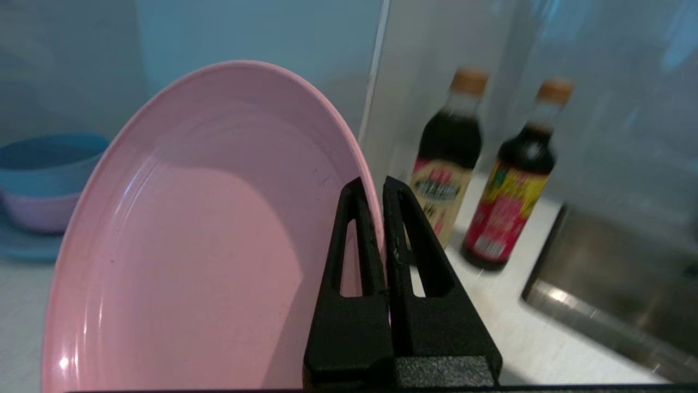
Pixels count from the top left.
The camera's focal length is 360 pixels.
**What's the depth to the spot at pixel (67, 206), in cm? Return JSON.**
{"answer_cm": 38.6}

